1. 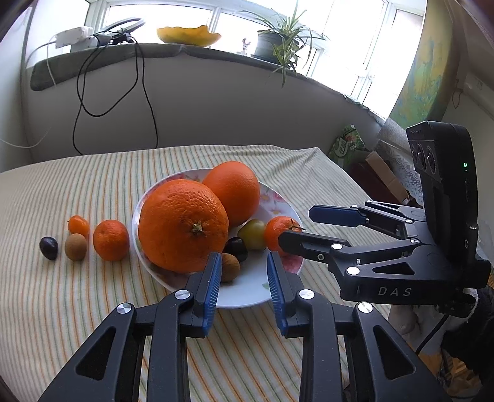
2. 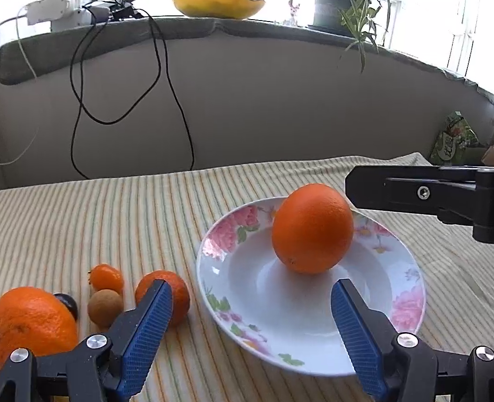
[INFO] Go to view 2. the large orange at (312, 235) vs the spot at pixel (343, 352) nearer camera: spot at pixel (343, 352)
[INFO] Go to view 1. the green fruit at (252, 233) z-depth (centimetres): 18.8
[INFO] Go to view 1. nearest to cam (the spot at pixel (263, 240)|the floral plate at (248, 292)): floral plate at (248, 292)
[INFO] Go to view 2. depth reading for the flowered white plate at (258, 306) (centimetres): 19.5
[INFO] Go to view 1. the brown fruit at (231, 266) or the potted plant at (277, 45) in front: brown fruit
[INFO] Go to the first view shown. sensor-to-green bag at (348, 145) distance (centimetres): 75.0
